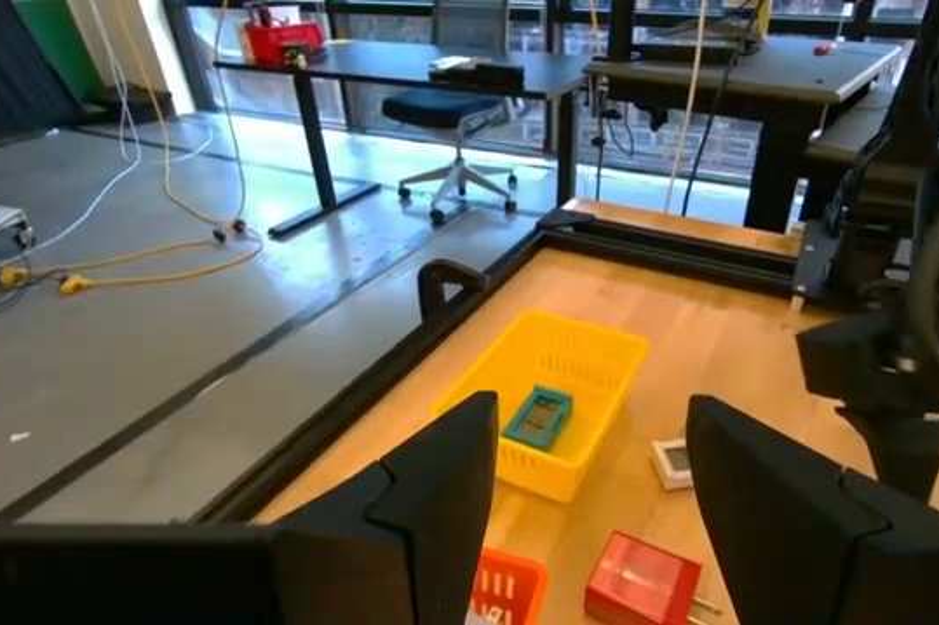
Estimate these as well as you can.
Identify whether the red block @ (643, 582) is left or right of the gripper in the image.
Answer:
Easy: right.
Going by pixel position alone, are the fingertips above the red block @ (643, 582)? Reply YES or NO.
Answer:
YES.
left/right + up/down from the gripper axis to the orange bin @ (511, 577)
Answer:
To line the gripper up with the orange bin @ (511, 577) in its own frame, it should move 2.5 centimetres to the left and 17.1 centimetres down.
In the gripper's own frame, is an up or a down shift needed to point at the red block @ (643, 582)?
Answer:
For pointing at the red block @ (643, 582), the required vertical shift in the gripper's own frame is down.
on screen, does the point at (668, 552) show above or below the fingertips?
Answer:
In the camera image, the point at (668, 552) is below the fingertips.
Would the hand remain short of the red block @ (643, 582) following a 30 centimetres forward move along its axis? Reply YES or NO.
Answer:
NO
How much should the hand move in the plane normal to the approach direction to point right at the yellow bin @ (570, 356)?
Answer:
Shift 1.7 centimetres to the right and 14.3 centimetres down.
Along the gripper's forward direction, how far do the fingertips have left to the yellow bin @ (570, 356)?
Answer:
About 35.6 centimetres, forward only.
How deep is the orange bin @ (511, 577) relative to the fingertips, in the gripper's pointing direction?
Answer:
13.3 centimetres along the approach axis.
